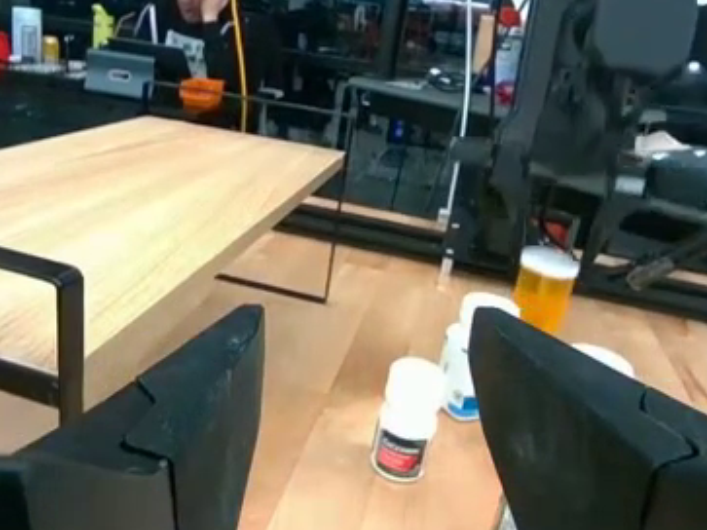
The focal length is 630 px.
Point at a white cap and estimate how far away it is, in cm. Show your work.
Pixel: (544, 260)
Endpoints: (523, 254), (577, 272)
Apparent span = √((577 - 523)² + (272 - 254)²) = 57 px
Actual span ≈ 4.3 cm
Distance from the camera = focal length × actual span / apparent span = 630 × 4.3 / 57 = 47.5 cm
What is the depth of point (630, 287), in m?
0.69
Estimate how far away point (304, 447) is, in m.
0.40
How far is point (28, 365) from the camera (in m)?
0.19
